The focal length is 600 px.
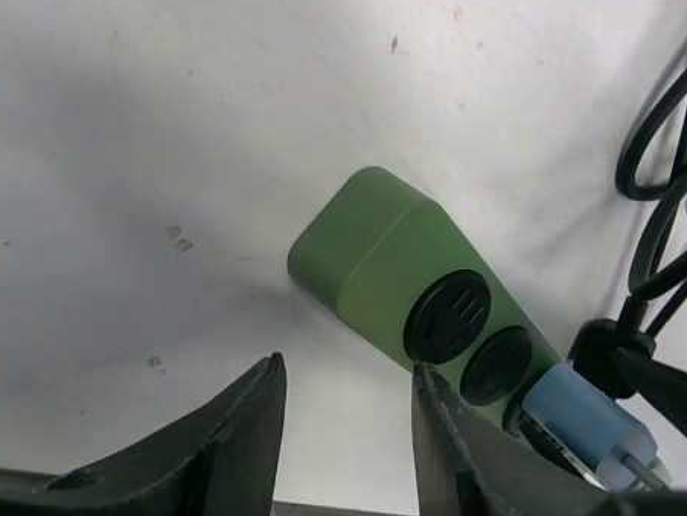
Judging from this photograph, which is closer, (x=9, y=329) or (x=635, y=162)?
(x=9, y=329)

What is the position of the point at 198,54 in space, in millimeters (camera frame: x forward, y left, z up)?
(151, 35, 50)

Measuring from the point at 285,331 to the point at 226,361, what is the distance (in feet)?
0.073

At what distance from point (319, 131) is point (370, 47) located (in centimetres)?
2.8

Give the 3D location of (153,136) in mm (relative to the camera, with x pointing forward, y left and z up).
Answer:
(154, 48, 30)

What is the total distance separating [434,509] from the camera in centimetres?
9.7

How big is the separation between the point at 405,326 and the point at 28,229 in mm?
109

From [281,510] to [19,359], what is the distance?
0.439ft

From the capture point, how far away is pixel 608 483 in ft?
0.729

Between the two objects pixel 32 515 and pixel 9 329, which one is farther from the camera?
pixel 9 329

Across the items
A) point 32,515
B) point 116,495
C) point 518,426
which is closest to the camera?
point 32,515

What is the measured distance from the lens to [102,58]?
0.461 ft

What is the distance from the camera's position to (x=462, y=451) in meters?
0.085

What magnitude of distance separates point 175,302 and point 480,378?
11.7cm

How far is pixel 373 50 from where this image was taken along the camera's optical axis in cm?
17.6

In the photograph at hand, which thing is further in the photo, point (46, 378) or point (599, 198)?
point (599, 198)

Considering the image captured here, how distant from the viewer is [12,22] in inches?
5.10

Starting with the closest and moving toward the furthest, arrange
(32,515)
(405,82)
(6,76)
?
(32,515)
(6,76)
(405,82)

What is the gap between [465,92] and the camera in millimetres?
200

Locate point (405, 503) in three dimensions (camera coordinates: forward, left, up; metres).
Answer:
(0.297, -0.032, -0.126)

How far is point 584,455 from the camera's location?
222 millimetres

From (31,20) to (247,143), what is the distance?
5.7 cm

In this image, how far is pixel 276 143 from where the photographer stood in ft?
0.566
